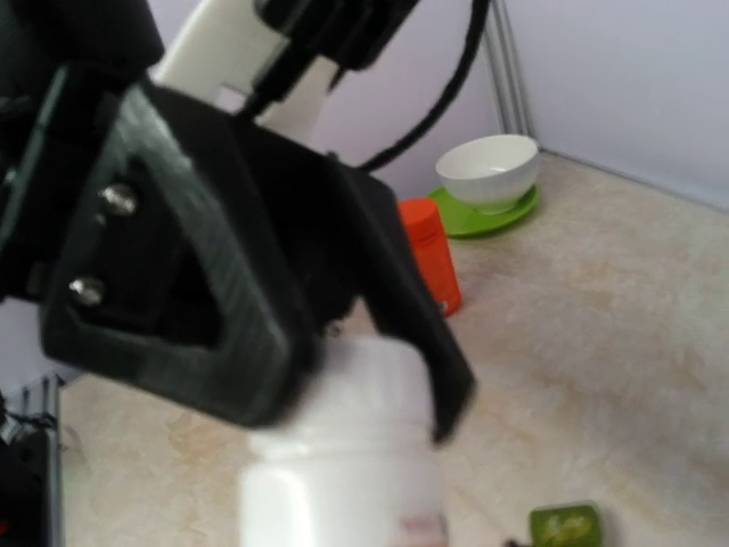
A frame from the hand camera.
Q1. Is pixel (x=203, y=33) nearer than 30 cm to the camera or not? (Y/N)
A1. Y

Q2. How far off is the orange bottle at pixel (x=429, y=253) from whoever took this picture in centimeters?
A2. 51.3 cm

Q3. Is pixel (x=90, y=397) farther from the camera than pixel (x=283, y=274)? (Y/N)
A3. Y

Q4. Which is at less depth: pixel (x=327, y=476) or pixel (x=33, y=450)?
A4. pixel (x=327, y=476)

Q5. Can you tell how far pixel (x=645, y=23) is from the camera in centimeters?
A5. 56.8 cm

